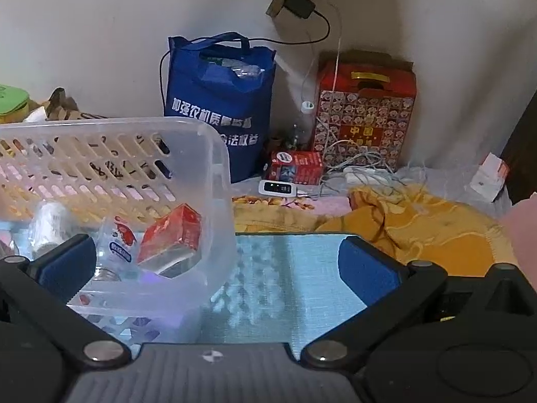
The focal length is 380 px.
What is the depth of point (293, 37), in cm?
88.9
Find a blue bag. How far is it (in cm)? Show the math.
Pixel: (218, 108)
Endpoints: (164, 102), (271, 109)
Size in the image = √((271 - 164)² + (109 - 102)²) = 107 px
Physical size ≈ 25.4 cm
Distance = focal length × physical size / size in the image = 380 × 25.4 / 107 = 90.2 cm
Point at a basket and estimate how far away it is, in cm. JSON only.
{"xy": [100, 134], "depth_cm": 34.0}
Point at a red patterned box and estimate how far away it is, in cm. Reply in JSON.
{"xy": [364, 113], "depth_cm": 92.3}
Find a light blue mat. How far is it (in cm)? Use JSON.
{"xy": [274, 277], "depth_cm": 34.1}
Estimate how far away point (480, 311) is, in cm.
6.0
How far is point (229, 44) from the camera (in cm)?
90.3
